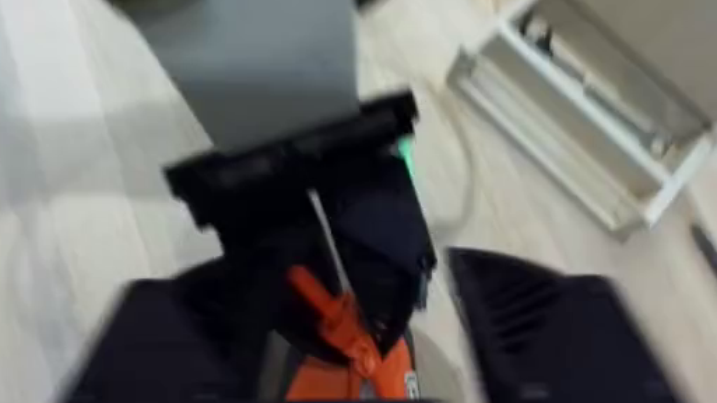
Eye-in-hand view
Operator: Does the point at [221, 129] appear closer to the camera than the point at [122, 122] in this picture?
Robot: yep
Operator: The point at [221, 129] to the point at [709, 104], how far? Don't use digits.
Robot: fifteen inches
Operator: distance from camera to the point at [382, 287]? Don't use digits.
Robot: nine inches
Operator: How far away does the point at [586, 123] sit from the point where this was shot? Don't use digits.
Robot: fifteen inches
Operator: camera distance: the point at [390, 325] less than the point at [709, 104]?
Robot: yep
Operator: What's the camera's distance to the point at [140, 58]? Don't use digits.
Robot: fifteen inches
